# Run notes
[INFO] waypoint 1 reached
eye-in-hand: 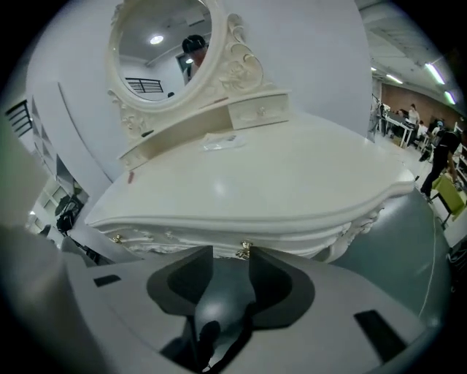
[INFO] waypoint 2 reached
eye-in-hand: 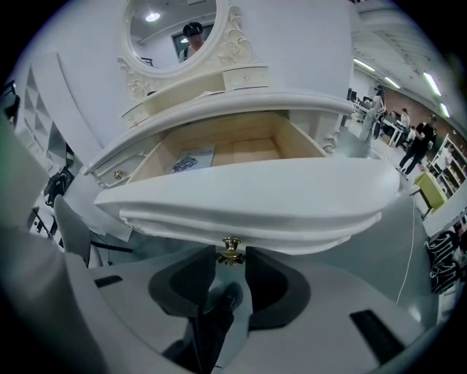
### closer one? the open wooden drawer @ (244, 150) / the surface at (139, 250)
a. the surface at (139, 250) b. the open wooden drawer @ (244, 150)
b. the open wooden drawer @ (244, 150)

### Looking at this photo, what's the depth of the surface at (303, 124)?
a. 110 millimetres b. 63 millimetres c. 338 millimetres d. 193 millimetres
d. 193 millimetres

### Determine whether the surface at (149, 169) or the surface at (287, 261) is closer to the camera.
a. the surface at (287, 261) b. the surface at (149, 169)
a. the surface at (287, 261)

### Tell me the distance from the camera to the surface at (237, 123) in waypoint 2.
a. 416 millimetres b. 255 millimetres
b. 255 millimetres

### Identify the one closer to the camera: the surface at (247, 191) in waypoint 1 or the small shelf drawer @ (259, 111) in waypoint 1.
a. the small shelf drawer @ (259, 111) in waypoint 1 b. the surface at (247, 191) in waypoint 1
b. the surface at (247, 191) in waypoint 1

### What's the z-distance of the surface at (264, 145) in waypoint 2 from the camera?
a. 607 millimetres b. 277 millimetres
b. 277 millimetres

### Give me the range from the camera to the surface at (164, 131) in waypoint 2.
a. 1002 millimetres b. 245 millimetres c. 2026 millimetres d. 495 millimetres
b. 245 millimetres

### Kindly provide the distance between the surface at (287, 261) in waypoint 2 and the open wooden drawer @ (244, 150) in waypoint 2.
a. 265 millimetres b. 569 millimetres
a. 265 millimetres

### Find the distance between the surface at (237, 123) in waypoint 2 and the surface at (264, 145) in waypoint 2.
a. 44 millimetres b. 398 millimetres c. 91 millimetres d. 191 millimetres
c. 91 millimetres

